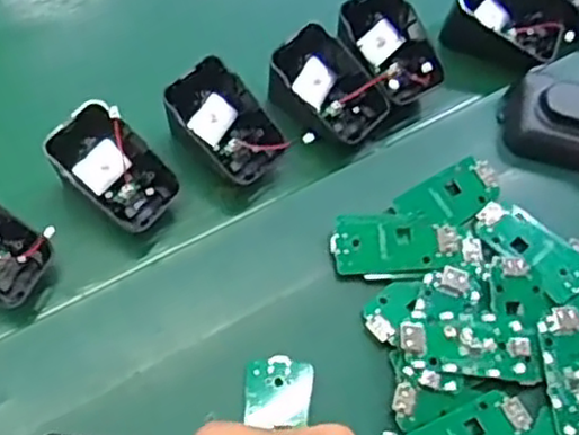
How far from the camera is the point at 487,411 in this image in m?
0.375

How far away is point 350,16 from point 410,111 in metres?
0.071

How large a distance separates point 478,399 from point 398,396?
38mm

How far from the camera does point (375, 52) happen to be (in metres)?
0.466

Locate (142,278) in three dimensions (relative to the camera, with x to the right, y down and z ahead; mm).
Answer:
(-76, 32, 387)

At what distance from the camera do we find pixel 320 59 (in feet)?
1.496

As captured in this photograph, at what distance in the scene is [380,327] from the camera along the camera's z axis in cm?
39.2

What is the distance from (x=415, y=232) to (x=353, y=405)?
9.7cm

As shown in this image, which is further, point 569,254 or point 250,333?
point 569,254

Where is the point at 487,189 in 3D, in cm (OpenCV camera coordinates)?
(10.8, -1.5, 43.7)

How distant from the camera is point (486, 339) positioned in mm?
389

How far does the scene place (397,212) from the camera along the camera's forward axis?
1.383 ft

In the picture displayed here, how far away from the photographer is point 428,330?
0.385 metres

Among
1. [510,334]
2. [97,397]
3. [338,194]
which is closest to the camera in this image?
[97,397]

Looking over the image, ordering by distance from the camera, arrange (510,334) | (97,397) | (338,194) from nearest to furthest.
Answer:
(97,397) < (510,334) < (338,194)

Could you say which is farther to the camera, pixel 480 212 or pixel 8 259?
pixel 480 212

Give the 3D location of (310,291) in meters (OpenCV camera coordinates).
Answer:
(0.010, 0.039, 0.401)

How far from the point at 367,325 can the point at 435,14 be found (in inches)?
8.68

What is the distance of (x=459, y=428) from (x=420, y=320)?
0.054 meters

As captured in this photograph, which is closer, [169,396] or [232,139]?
[169,396]

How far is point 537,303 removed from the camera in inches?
16.02

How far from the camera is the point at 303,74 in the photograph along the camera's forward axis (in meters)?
0.453

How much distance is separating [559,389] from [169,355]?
0.194 meters
